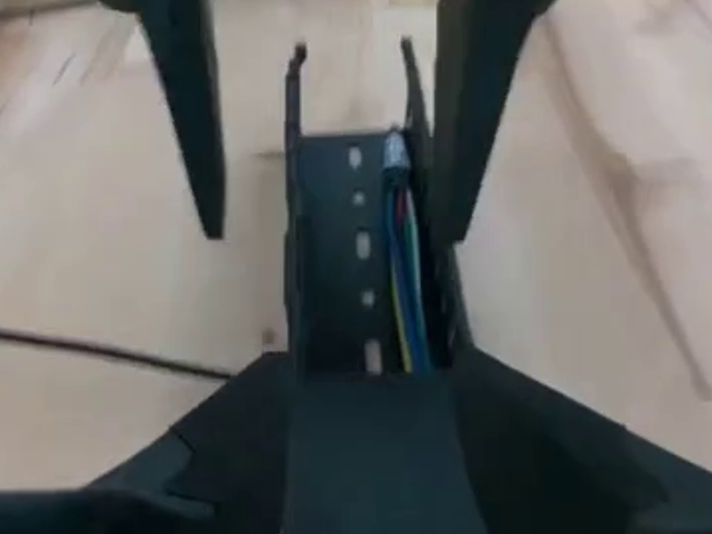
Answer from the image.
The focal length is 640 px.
Not the pixel distance, the real one: how far is the point at (x=669, y=155) from the point at (x=621, y=280) (centimeters)? Answer in JSON.

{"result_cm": 8}

What distance separates the point at (x=609, y=157) from the camera (centimeters)? Answer in JSON.

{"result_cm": 31}

Which one is less deep in the scene, the point at (x=621, y=280) or the point at (x=556, y=12)? Answer in JSON.

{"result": "point at (x=621, y=280)"}

Give me the range from the camera to the point at (x=175, y=268). Use centimeters. Answer in JSON.

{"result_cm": 26}

What's the distance to the point at (x=669, y=155) from the camera position (centimeters)? Answer in JSON.

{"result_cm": 31}

How far off is the point at (x=171, y=328) from whoever took this picture (centimeters)? Answer in JSON.

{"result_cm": 24}

Distance, the point at (x=609, y=157) to the point at (x=556, y=12) (centimeters)? Answer in JSON.

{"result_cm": 13}

